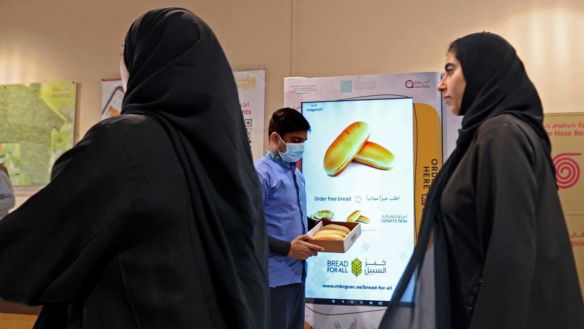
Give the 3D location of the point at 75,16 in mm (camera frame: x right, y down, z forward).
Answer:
(-1935, -1326, 4379)

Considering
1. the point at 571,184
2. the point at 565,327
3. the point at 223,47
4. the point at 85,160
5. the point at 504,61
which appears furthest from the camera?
the point at 223,47

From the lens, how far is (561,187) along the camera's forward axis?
3.21 meters

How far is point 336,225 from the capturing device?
107 inches

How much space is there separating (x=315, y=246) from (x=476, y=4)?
2.23 metres

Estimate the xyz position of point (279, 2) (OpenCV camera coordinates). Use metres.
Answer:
(-0.10, -1.29, 3.90)

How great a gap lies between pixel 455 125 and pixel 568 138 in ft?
2.39

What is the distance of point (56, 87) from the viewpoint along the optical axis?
171 inches

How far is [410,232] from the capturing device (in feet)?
10.9

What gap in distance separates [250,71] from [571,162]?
2.39 m

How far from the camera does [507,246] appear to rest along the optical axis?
122cm

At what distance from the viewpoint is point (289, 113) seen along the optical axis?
2.80 meters

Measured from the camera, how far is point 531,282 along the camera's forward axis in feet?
4.01

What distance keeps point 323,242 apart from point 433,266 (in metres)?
1.10

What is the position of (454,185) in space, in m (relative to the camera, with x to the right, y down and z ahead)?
(0.48, 0.06, 1.45)

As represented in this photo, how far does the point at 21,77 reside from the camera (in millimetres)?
4504

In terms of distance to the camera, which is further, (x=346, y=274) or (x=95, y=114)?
(x=95, y=114)

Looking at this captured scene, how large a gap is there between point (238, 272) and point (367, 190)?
252cm

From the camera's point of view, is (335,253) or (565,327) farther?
(335,253)

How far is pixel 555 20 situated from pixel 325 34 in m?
1.62

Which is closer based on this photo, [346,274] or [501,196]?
[501,196]

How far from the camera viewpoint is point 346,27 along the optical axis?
3.77m

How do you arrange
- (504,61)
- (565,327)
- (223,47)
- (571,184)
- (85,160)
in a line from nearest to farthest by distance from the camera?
(85,160) < (565,327) < (504,61) < (571,184) < (223,47)
